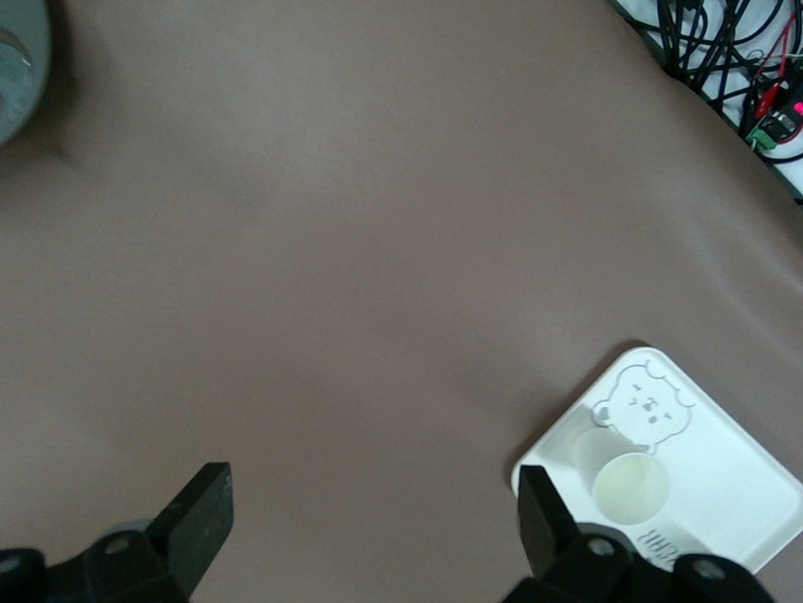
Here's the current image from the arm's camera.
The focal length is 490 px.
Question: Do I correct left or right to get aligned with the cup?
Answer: Right.

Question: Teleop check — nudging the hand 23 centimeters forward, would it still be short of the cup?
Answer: Yes.

